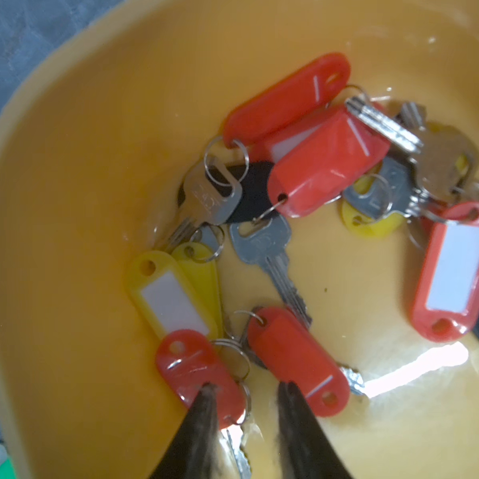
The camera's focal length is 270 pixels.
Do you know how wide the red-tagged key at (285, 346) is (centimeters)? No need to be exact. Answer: 2
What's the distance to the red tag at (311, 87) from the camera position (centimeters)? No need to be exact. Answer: 9
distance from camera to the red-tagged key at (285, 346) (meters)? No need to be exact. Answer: 0.11
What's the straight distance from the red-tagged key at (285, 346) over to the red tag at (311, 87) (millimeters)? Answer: 91
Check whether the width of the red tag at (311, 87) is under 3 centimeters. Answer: yes
